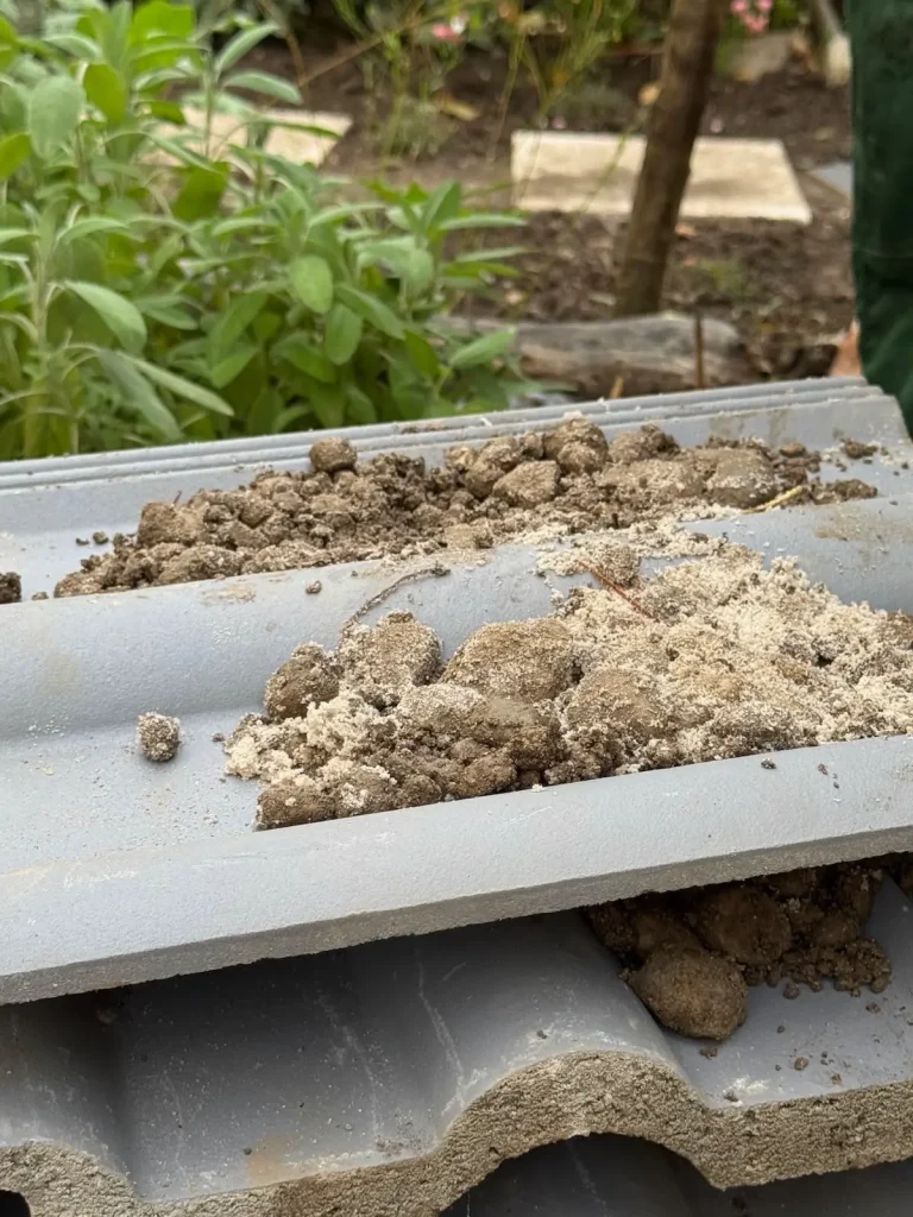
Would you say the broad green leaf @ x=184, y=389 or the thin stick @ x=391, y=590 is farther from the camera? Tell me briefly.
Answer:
The broad green leaf sits farther back.
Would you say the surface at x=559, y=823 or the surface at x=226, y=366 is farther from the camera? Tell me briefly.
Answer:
The surface at x=226, y=366 sits farther back.
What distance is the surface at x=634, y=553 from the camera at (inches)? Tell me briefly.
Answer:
It's about 28.1in away.
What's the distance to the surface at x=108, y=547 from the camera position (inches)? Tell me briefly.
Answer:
30.0in or so.
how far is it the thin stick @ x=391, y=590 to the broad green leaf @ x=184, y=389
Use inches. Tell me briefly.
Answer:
Roughly 9.7in in a straight line.
